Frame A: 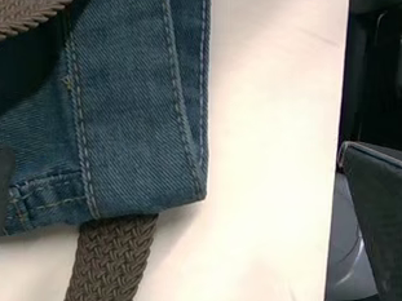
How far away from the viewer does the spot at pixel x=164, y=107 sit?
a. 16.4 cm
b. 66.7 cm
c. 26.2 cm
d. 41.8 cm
a
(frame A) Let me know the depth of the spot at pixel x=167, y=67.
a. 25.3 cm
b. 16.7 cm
b
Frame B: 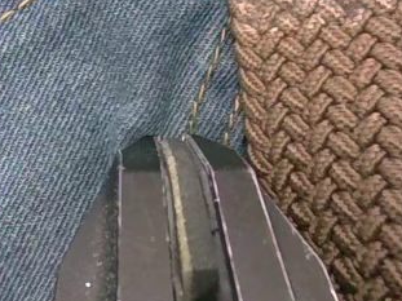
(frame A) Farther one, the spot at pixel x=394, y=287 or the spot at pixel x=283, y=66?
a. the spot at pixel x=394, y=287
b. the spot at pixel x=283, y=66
b
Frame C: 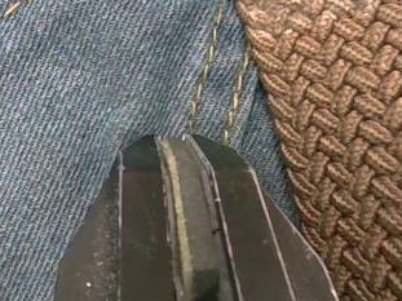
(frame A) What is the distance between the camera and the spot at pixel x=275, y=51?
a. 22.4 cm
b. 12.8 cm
a
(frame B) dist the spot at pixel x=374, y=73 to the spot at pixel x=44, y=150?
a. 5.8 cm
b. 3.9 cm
a
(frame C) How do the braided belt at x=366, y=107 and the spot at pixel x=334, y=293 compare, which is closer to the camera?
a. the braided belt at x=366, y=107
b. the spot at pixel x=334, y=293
b
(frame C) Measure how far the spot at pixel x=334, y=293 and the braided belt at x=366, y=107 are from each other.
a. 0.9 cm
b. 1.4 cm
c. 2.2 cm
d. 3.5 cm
d
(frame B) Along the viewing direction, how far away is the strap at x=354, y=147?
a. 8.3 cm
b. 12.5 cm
a
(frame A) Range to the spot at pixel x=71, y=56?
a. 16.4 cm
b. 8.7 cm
a
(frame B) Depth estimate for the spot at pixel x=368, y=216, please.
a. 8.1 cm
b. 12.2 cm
a
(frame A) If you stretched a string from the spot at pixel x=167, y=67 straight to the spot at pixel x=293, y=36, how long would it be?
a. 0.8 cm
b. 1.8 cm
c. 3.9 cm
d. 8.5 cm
d
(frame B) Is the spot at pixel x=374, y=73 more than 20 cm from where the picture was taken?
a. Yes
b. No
b
